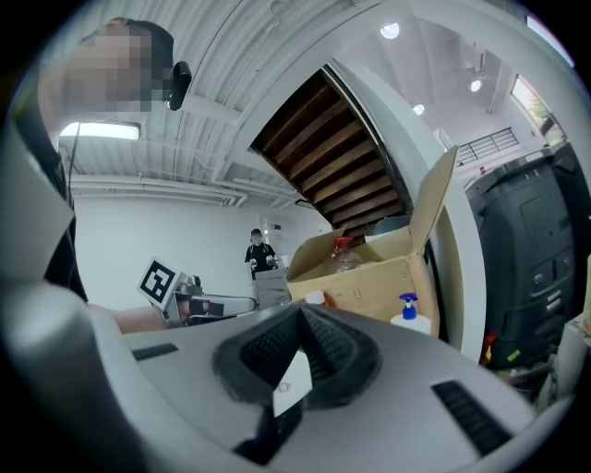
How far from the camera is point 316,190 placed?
84.80 inches

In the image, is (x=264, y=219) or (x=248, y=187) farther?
(x=264, y=219)

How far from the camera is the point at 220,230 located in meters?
2.378

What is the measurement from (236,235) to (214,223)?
1.568ft

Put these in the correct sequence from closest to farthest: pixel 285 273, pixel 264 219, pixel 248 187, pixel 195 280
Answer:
pixel 195 280 < pixel 285 273 < pixel 248 187 < pixel 264 219

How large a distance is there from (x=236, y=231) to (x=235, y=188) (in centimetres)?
81.8

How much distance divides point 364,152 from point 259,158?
1372 millimetres

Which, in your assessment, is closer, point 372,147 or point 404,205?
point 372,147

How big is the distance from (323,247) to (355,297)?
0.399 m

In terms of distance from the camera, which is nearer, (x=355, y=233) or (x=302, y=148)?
(x=302, y=148)

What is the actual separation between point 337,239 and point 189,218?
2499mm

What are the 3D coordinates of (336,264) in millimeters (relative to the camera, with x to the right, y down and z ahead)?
(216, 179, 787)

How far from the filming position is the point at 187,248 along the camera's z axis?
1930mm

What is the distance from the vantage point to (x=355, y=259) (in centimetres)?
73.2

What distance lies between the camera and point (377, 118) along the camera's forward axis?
1060mm

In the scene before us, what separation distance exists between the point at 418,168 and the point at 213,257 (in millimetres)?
2765

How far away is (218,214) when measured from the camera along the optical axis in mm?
2421

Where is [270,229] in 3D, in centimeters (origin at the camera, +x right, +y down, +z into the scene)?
(-67.7, -10.2, 313.8)

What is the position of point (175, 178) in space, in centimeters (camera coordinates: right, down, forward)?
(-204.3, -91.3, 175.7)

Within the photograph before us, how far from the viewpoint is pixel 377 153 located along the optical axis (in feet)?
4.651

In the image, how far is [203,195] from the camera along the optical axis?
7.060 feet

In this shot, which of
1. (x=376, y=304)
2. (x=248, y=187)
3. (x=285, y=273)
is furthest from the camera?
(x=248, y=187)

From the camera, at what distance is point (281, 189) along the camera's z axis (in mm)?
2658
